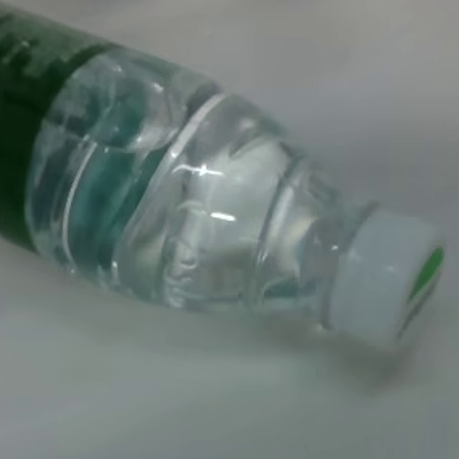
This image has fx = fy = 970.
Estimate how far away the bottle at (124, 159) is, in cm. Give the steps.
Real span ~ 5.8 cm
Endpoints: (80, 275), (162, 61)
Span in the image = sqrt((162 - 80)**2 + (275 - 61)**2) = 229 px
Distance from the camera = focal length * real span / span in the image = 970 * 5.8 / 229 = 24.6 cm
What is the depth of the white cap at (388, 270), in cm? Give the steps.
Real span ~ 3.2 cm
Endpoints: (359, 340), (411, 217)
Span in the image = sqrt((411 - 359)**2 + (340 - 217)**2) = 134 px
Distance from the camera = focal length * real span / span in the image = 970 * 3.2 / 134 = 23.2 cm
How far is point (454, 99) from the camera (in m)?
0.30
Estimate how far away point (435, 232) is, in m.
0.23
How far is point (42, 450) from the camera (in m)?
0.26
